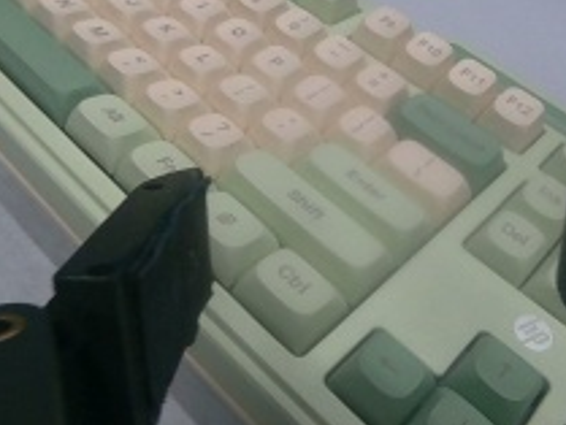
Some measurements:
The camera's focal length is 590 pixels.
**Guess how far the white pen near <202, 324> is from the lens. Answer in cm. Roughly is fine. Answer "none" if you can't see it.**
none

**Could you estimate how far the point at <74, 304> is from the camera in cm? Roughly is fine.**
7 cm

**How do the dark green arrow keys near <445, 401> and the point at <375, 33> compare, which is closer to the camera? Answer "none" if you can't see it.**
The dark green arrow keys near <445, 401>

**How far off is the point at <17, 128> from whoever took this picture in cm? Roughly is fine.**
17 cm

